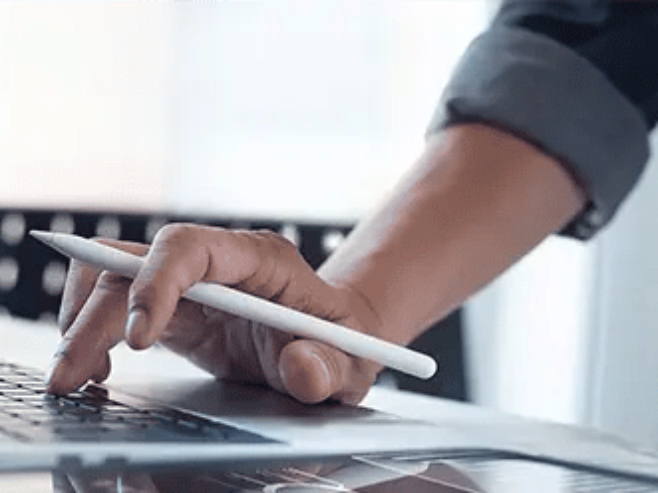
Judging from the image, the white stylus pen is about 6.5 inches long.
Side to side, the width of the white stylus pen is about 0.4 inches.
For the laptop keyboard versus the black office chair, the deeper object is the black office chair.
